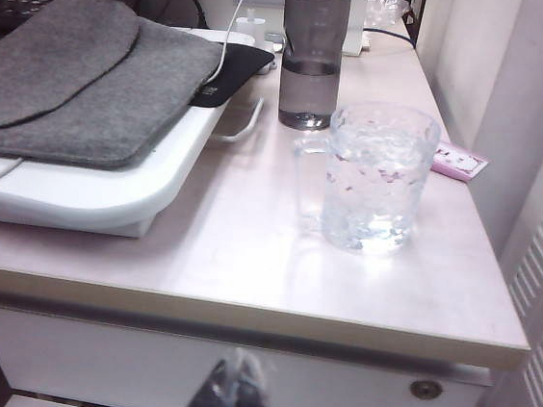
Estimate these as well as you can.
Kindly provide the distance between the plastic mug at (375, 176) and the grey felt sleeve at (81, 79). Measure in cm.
30.0 cm
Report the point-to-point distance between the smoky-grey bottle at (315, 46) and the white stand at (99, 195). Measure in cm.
29.2 cm
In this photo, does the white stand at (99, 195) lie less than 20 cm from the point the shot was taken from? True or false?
False
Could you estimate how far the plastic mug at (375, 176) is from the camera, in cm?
30.4 cm
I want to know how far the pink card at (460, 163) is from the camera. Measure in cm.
45.4 cm
